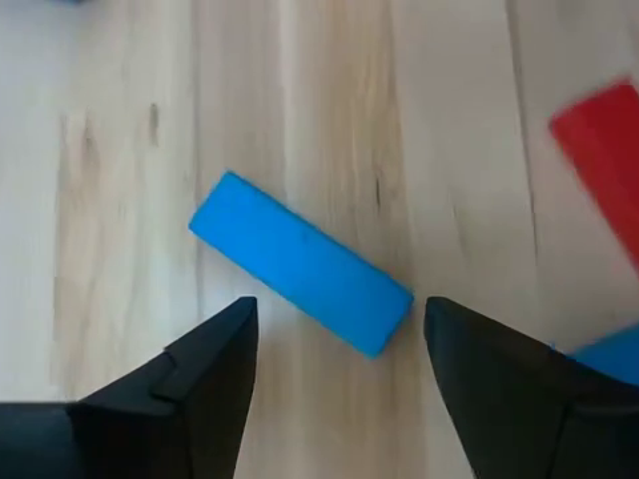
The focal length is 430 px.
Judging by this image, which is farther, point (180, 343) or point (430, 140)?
point (430, 140)

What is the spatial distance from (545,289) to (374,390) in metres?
0.069

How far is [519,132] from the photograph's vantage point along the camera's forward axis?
160 mm

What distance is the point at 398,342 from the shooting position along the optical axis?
150mm

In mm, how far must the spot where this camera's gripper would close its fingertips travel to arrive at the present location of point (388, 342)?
46

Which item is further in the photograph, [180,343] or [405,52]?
[405,52]

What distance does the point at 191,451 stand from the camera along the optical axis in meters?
0.060

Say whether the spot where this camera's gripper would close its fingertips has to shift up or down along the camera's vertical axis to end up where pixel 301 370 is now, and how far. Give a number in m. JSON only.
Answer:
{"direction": "down", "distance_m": 0.025}

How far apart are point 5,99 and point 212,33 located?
0.284 feet

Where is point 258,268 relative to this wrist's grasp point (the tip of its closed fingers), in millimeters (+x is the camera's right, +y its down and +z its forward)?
(-26, -11, 31)

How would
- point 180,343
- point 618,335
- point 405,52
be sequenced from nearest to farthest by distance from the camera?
point 180,343 < point 618,335 < point 405,52

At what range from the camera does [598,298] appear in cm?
15.1

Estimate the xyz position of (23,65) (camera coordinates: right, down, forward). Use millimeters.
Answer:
(-120, -70, 168)

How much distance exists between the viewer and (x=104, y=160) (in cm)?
16.2

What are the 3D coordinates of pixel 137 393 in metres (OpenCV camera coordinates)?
(-0.026, 0.022, 0.059)

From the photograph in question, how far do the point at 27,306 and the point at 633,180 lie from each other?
0.214m

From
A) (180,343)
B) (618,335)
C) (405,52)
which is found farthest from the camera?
(405,52)

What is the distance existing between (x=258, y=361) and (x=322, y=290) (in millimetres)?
36

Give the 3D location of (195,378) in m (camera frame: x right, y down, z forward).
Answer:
(-0.019, 0.021, 0.064)

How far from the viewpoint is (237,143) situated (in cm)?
16.2

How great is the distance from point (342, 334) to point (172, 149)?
0.094 meters

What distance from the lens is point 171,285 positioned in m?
0.154

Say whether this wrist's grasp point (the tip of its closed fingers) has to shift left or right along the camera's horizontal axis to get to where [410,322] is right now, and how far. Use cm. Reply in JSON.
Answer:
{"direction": "right", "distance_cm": 2.5}

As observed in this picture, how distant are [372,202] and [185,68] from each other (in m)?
0.090

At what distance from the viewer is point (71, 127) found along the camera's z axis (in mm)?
164

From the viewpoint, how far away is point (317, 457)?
144mm
